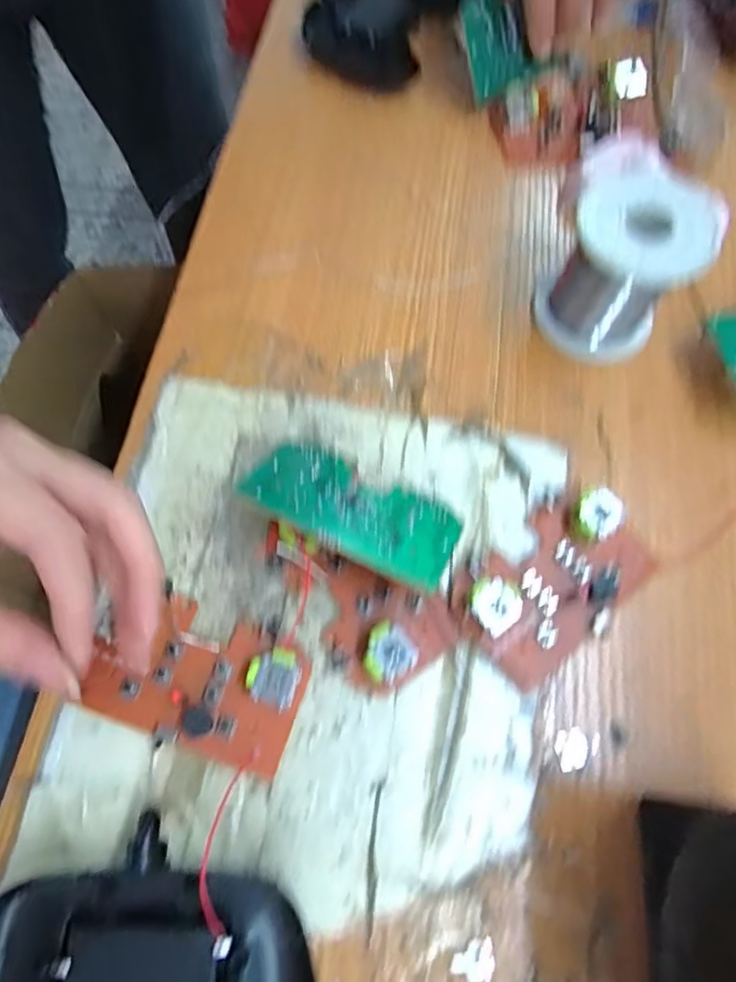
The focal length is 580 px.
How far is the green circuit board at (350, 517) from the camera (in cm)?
24.9
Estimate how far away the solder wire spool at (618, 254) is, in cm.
28.2
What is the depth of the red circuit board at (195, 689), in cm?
23.8
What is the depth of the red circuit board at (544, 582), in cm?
25.1
